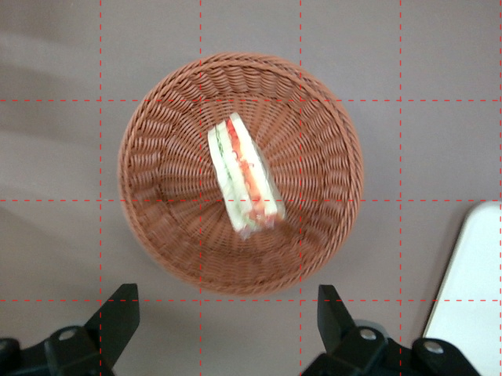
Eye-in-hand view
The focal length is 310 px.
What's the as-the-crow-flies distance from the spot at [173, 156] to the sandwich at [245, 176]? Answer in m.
about 0.138 metres
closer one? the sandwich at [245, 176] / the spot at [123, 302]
the spot at [123, 302]
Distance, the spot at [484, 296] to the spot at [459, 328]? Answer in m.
about 0.059 metres
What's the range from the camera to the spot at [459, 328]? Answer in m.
about 0.444 metres
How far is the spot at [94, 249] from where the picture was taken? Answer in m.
about 0.437 metres
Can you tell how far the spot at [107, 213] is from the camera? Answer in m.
about 0.428 metres
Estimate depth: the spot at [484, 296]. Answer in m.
about 0.435 metres
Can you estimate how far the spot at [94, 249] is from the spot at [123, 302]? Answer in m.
about 0.355 metres
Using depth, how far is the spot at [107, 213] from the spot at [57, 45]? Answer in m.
about 0.229 metres
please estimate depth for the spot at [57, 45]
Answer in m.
about 0.392 metres
